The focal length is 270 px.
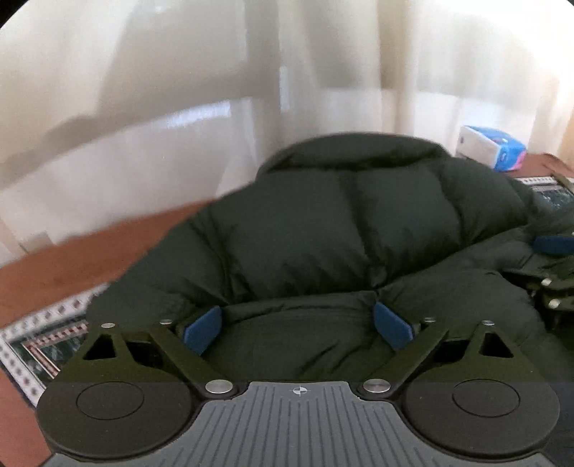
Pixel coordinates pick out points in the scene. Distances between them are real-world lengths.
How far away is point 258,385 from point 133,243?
0.764ft

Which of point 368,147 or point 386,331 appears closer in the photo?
point 386,331

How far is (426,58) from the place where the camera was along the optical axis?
0.899ft

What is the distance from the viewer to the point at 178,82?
0.222m

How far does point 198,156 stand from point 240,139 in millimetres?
54

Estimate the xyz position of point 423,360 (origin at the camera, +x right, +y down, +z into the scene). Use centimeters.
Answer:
(3.8, 3.4, 6.8)

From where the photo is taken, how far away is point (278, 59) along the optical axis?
240 millimetres

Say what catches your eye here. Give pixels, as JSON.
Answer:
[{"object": "patterned rug", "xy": [46, 330]}]

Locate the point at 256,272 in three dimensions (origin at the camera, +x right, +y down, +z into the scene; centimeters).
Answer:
(-2.2, 1.5, 15.5)

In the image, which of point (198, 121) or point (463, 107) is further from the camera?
point (463, 107)

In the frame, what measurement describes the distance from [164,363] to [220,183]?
0.275 meters

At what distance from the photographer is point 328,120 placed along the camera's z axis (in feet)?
1.013

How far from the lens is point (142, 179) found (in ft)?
0.912

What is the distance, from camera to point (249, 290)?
0.154 meters

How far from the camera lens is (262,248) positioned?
0.159m

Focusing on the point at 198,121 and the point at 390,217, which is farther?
the point at 198,121

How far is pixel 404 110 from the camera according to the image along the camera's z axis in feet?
1.068

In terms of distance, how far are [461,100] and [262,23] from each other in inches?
13.35
